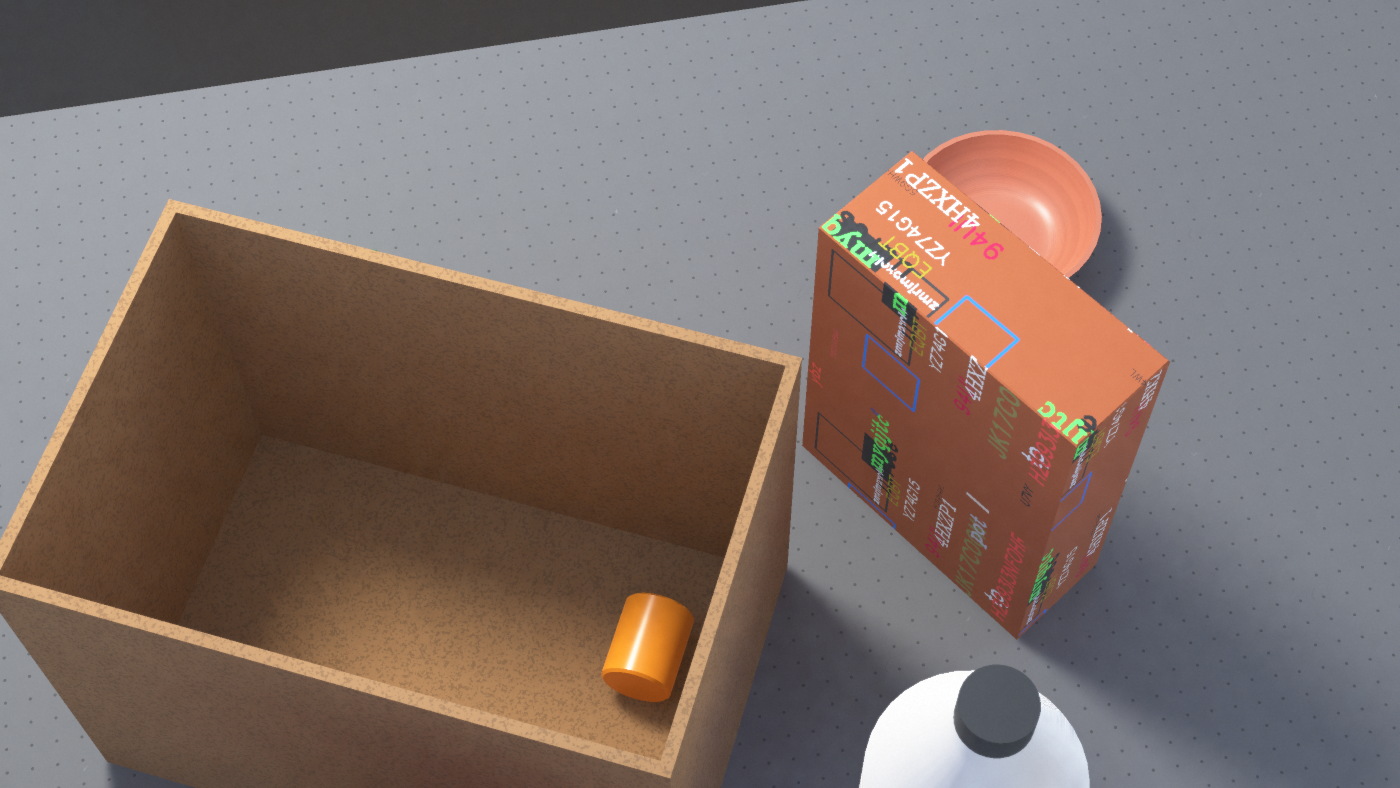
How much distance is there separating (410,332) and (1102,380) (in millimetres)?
323

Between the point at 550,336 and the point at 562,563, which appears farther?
the point at 562,563

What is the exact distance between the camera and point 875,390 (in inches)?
42.02

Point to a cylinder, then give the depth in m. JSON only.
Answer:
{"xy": [647, 647], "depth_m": 1.090}

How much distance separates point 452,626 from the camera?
3.725ft

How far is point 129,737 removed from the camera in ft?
3.449

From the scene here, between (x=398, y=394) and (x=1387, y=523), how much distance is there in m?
0.524

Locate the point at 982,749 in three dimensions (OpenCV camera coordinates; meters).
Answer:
(0.102, 0.128, 0.789)

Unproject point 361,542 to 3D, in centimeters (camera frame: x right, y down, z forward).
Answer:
(-17.9, 7.8, 115.9)

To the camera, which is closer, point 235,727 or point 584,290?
point 235,727

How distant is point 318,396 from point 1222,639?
482 mm

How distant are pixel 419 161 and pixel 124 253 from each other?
0.176m

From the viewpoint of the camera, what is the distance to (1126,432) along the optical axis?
99.6cm

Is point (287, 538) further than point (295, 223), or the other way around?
point (295, 223)

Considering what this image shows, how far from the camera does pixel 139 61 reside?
2.341 metres

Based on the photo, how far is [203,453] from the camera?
43.76 inches

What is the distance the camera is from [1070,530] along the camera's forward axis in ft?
3.441

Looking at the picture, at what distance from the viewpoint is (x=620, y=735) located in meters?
1.106
